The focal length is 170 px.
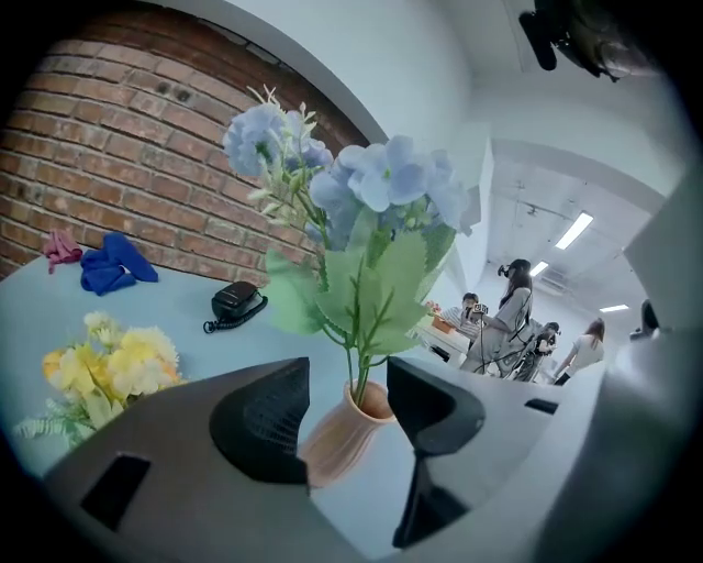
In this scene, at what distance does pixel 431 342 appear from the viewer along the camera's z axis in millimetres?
1138

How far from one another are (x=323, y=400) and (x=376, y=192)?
285 millimetres

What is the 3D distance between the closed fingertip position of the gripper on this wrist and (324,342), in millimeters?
317

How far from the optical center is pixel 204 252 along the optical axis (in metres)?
0.38

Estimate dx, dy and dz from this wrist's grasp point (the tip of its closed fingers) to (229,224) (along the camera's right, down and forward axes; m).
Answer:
(-0.348, -0.204, 0.287)

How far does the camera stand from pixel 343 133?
1.627 ft

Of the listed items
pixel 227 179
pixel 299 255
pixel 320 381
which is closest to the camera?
pixel 320 381

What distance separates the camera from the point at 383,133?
1.502 ft

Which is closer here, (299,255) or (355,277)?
(355,277)

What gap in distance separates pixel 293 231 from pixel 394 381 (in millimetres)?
550

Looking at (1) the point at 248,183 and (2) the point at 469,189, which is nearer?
(1) the point at 248,183

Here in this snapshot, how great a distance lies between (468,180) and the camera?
0.70 metres

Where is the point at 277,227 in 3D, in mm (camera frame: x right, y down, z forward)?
(-231, -164, 495)

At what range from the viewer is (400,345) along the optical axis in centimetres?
8.8

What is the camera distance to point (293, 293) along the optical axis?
0.09 metres

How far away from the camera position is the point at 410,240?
0.08 meters

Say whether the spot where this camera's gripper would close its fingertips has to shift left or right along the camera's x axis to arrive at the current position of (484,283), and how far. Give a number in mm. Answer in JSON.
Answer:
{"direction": "right", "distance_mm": 3663}

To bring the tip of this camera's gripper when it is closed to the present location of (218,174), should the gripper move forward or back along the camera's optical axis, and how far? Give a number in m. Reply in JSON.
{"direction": "forward", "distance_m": 0.215}

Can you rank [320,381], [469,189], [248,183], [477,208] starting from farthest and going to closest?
1. [477,208]
2. [469,189]
3. [248,183]
4. [320,381]

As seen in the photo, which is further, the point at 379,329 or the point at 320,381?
the point at 320,381

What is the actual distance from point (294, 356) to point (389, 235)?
0.31 meters

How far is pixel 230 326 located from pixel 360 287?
1.020 feet

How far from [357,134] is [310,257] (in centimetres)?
52.5

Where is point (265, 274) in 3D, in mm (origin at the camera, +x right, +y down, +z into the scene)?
(-284, -13, 525)

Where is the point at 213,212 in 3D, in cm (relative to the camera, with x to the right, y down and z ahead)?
(-36.6, -17.6, 35.7)

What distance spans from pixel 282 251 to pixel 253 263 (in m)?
0.11

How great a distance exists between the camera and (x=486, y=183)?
775 millimetres
